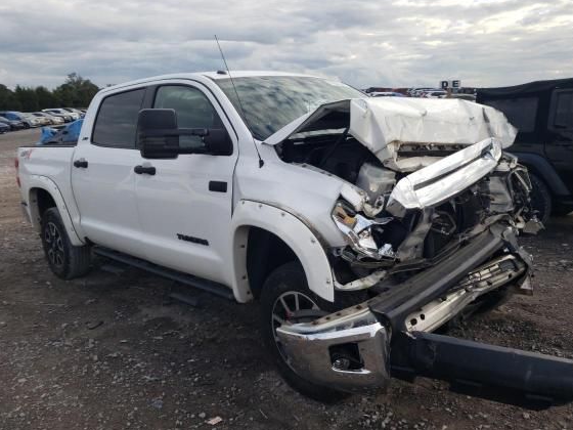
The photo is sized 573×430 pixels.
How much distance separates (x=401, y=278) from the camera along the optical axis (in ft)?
10.2

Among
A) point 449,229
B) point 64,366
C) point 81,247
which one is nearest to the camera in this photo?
point 449,229

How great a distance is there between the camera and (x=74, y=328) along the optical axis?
4.71 metres

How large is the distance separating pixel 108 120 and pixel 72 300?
5.98ft

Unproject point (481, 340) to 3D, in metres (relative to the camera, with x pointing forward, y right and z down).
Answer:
(4.05, 1.44, 0.93)

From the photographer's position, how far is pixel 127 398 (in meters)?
3.52

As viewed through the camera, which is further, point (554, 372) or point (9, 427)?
point (9, 427)

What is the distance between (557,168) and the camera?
689 centimetres

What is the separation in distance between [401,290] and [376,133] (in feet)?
2.76

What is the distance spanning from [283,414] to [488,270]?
159 cm

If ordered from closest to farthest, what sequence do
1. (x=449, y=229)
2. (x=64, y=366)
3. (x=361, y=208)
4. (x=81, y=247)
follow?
(x=361, y=208)
(x=449, y=229)
(x=64, y=366)
(x=81, y=247)

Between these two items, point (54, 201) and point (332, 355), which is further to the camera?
point (54, 201)

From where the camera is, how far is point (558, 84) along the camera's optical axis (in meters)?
6.85

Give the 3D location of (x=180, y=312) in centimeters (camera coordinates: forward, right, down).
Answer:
(488, -95, 88)

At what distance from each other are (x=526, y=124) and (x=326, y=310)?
529 cm

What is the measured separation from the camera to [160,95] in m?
4.40

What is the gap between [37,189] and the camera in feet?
19.7

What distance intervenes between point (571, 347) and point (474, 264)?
1.30m

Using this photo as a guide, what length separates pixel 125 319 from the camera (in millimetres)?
4803

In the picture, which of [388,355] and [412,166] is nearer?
[388,355]

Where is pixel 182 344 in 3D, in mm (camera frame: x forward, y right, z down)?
(4257, -814, 1014)

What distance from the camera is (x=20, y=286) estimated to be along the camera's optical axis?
587cm

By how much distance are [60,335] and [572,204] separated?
6012 millimetres
